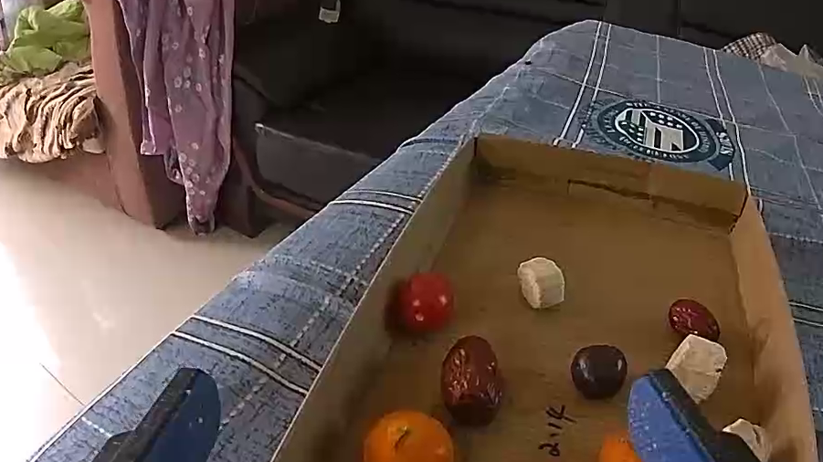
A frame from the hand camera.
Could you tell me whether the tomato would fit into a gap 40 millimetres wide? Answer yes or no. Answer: yes
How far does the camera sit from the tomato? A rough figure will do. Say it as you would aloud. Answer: two hundred seventy millimetres
